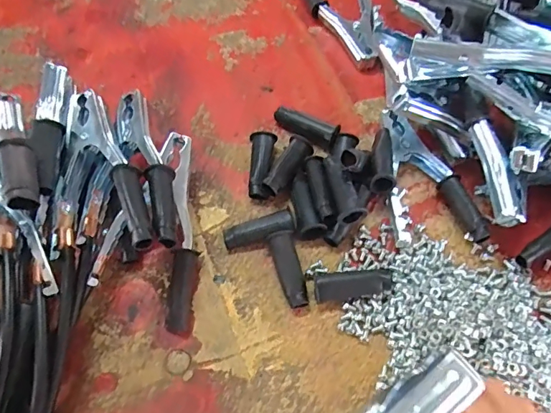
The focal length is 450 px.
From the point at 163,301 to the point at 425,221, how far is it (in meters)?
0.236

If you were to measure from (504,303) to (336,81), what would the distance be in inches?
10.43

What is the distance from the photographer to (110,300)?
35.5cm

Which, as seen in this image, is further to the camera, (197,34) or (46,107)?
(197,34)

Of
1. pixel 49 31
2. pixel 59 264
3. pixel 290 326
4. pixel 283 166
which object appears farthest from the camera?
pixel 49 31

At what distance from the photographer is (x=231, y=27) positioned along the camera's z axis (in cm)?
50.0

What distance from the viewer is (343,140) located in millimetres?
417

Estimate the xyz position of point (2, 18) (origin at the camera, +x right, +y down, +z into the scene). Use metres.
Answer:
(-0.301, -0.208, 0.492)

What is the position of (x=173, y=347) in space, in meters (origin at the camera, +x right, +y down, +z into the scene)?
(-0.078, 0.108, 0.343)

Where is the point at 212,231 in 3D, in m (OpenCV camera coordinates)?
(-0.055, 0.021, 0.386)

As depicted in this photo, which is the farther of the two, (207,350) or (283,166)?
(283,166)

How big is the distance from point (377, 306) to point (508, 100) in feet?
0.637

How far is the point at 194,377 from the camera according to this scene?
333mm

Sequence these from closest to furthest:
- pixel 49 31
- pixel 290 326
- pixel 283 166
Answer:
1. pixel 290 326
2. pixel 283 166
3. pixel 49 31

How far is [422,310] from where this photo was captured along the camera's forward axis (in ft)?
1.151

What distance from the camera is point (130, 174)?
0.317 meters

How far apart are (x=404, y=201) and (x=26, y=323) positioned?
317 mm

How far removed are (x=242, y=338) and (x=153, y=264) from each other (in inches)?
3.76

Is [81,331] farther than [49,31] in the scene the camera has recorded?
No

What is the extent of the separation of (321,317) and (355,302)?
0.098 ft

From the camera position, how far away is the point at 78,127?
0.352 metres

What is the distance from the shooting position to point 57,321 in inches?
12.08

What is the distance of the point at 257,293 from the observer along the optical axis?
363 millimetres
